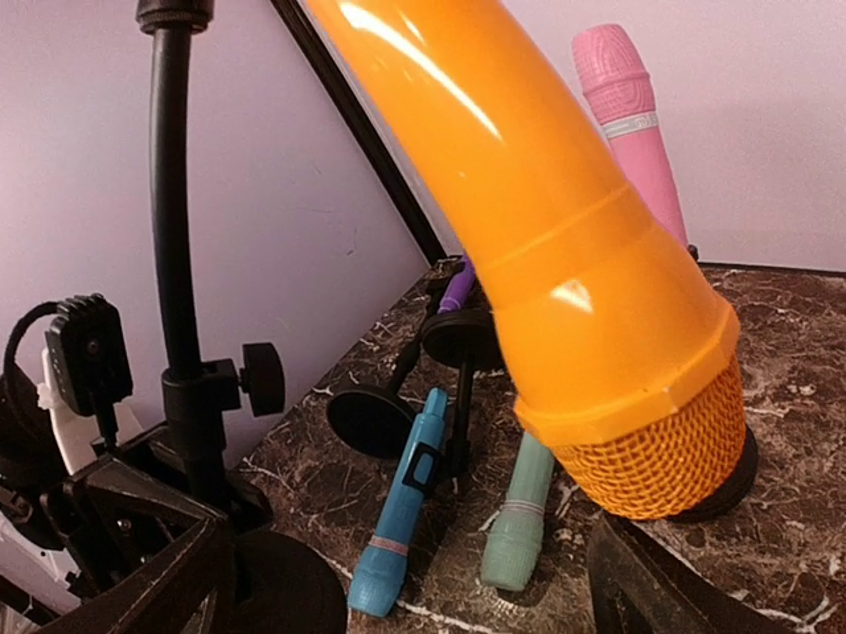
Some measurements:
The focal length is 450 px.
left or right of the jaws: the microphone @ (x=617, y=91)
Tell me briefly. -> It's right for the microphone @ (x=617, y=91).
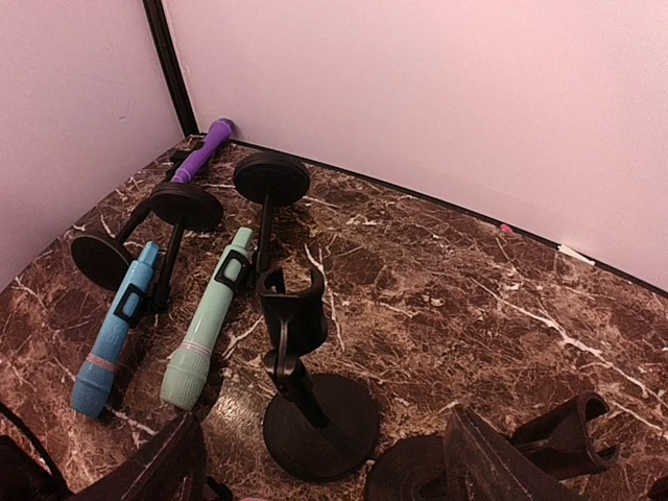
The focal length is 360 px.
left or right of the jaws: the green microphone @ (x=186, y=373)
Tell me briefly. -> It's left for the green microphone.
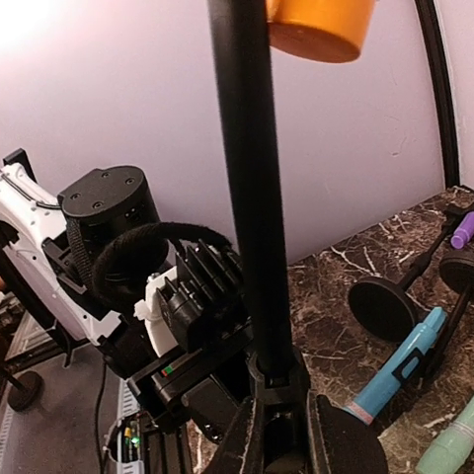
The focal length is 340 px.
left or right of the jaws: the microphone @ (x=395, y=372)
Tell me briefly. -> It's right for the microphone @ (x=395, y=372).
